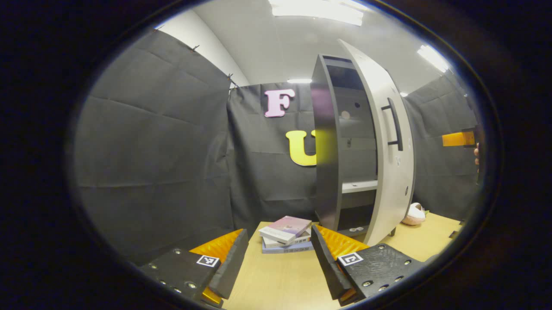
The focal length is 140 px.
Am I right that the spot at x=237, y=101 is closer to the camera than the spot at x=181, y=225, or not? Write 1 for yes and 0 for no.
0

How far does the shelf at x=359, y=186 lie from the point of view of this shot?
16.7 inches

Tell me the distance between the shelf at x=359, y=186 and the cabinet at x=340, y=172.
4.6 inches

Find the distance between the cabinet at x=340, y=172 and the camera.
16.4 inches

